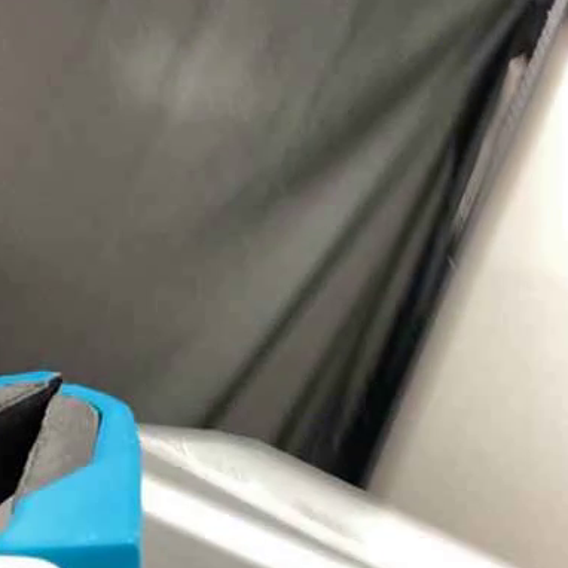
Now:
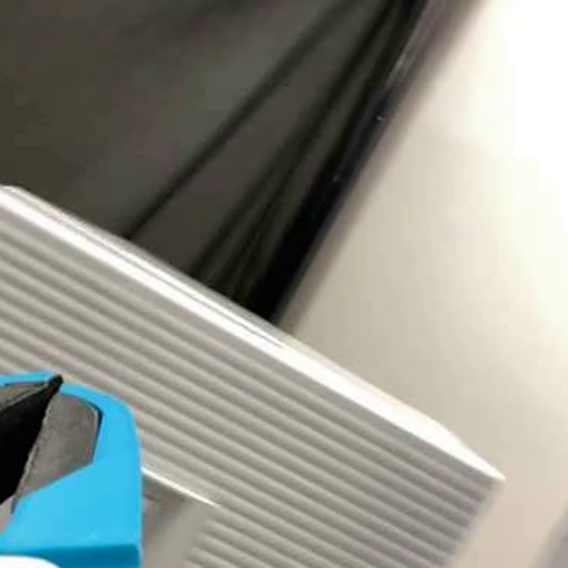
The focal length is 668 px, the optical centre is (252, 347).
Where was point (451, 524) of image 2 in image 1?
out of view
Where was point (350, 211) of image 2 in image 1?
[431, 359]
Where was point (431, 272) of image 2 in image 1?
[532, 417]
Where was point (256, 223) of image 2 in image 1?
[337, 381]
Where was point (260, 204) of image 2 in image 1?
[339, 362]
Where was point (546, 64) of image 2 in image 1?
out of view
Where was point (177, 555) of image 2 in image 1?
out of view
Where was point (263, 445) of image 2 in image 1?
out of view
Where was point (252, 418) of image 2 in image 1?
out of view
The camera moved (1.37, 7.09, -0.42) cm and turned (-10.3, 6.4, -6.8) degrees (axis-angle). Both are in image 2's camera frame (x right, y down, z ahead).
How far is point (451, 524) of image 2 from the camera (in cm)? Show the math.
Same point in image 1: out of view, so can't triangulate
Estimated depth ≈ 30.6 cm
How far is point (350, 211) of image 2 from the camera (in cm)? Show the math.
Same point in image 1: (431, 359)
Lens distortion: small
Corrected for the turn = (431, 359) rotated by (10.3, -6.4, 6.8) degrees = (359, 256)
Disparity in y = 256 - 211 = 45 px
Pixels from centre = 256 - 347 = -91 px
Depth = (focal length · move down - pixels from centre · move ahead) / disparity = (668 · 7.09 - (-91) · (-0.42)) / 45 = (4736.12 - 38.22) / 45 = 4697.9 / 45 = 104.4 cm
